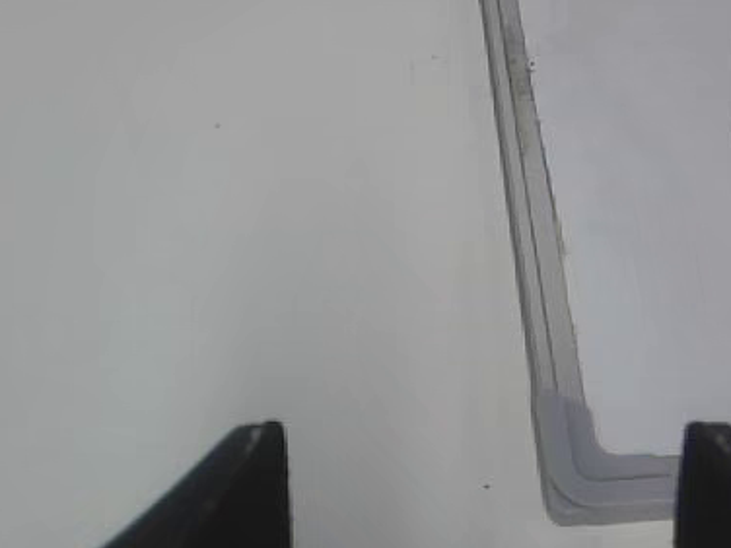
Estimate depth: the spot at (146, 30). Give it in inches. 21 in.
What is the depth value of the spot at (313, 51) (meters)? 0.50 m.
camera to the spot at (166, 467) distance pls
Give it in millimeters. 372 mm.
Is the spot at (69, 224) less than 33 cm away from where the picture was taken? No.
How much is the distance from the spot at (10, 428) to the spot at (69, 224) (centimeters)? 10 cm.
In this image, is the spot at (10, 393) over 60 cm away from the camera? No.
